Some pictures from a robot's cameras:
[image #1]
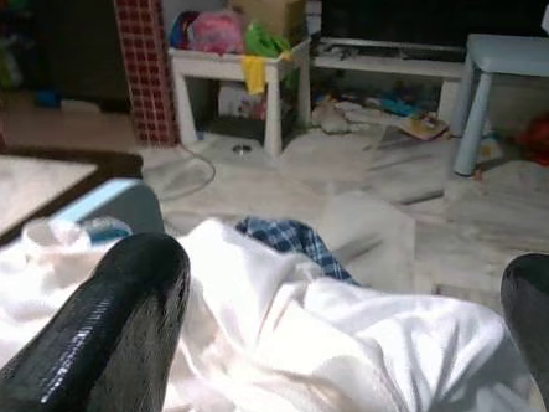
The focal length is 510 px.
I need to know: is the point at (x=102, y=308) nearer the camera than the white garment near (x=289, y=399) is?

yes

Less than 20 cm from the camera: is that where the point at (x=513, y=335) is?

yes

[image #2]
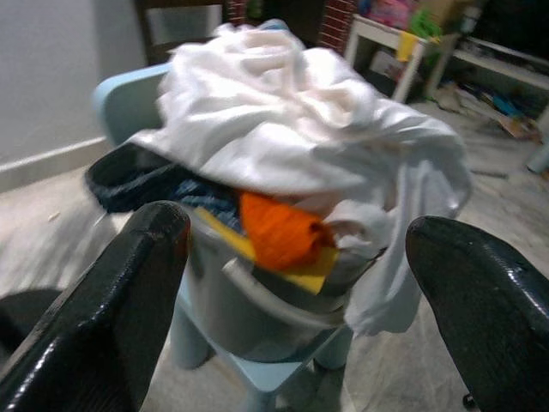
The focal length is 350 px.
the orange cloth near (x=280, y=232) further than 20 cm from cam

yes

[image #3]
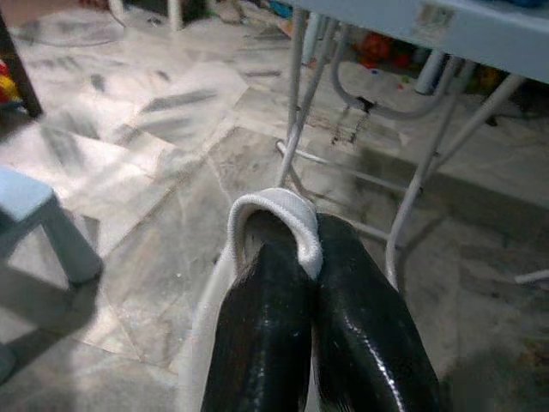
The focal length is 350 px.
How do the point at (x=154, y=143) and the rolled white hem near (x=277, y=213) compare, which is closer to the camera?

rolled white hem near (x=277, y=213)

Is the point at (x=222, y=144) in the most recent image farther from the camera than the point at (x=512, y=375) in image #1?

yes

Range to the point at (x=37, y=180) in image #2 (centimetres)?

116.6

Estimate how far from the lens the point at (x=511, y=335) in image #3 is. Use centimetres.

93.5

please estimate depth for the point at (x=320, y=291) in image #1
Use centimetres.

27.4

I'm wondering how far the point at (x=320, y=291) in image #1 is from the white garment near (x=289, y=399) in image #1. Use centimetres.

8.7

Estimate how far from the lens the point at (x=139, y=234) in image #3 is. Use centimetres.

98.3

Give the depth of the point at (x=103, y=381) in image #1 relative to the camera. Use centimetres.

6.3

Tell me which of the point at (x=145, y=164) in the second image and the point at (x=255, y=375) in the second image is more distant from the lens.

point at (x=255, y=375) in the second image

